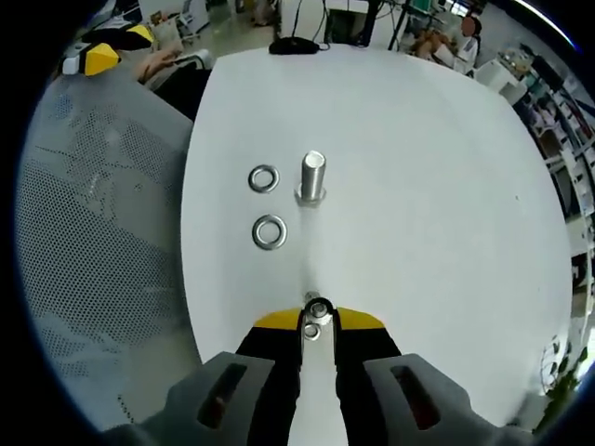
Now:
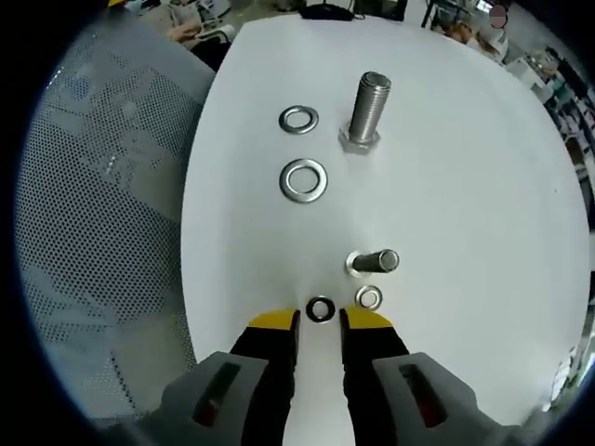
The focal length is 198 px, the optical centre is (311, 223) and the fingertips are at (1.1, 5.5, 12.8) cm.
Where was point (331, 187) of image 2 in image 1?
[291, 236]
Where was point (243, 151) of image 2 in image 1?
[222, 209]
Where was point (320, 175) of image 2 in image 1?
[281, 227]
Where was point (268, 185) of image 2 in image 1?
[243, 238]
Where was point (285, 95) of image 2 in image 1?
[252, 153]
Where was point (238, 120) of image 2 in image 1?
[216, 179]
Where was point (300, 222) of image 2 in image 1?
[270, 265]
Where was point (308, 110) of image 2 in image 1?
[270, 169]
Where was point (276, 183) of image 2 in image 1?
[250, 236]
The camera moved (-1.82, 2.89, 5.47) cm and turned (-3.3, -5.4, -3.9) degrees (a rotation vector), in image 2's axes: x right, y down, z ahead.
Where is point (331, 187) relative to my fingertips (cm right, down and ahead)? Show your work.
Same point in image 1: (291, 236)
Lens distortion: small
Corrected for the turn = (291, 236) rotated by (3.3, 5.4, 3.9) degrees = (309, 224)
Shift in y = 224 - 187 = 37 px
Pixels from centre = 224 - 223 = 1 px
Depth = (focal length * move down - pixels from centre * move ahead) / shift = (198 * 2.89 - 1 * 5.47) / 37 = (572.22 - 5.47) / 37 = 566.75 / 37 = 15.3 cm
Right of the camera = (x - centre x) * depth / focal length = (331 - 311) * 15.3 / 198 = 1.5 cm
Down from the camera = (y - centre y) * depth / focal length = (187 - 223) * 15.3 / 198 = -2.8 cm
Offset = (right, down, depth) - fingertips = (1.5, -2.8, 15.3) - (1.1, 5.5, 12.8) = (0.4, -8.3, 2.5) cm
Between the fingers? no
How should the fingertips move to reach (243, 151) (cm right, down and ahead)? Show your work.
Same point in image 1: (222, 209)
Lens distortion: too large to triangulate
Depth ~ 15.7 cm
Right of the camera ~ -6.0 cm
Down from the camera ~ -6.3 cm
Offset = (right, down, depth) - fingertips = (-6.0, -6.3, 15.7) - (1.1, 5.5, 12.8) = (-7.1, -11.8, 2.9) cm
Between the fingers? no
